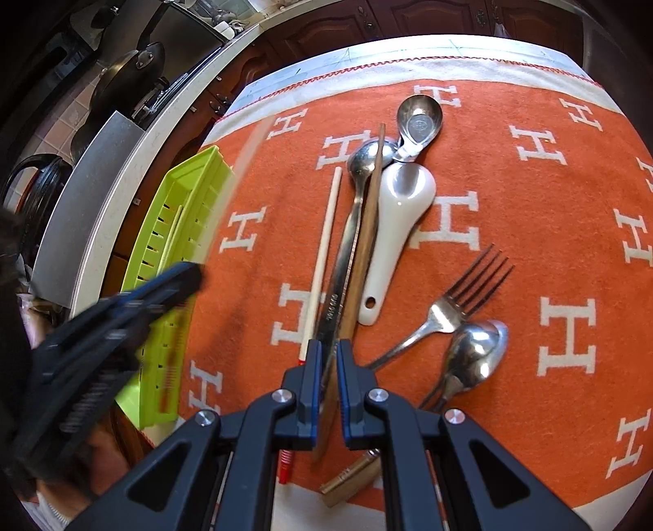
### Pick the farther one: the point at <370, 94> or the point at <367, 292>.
the point at <370, 94>

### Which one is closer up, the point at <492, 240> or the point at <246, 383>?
the point at <492, 240>

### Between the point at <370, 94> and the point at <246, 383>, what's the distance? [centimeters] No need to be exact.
approximately 30 cm

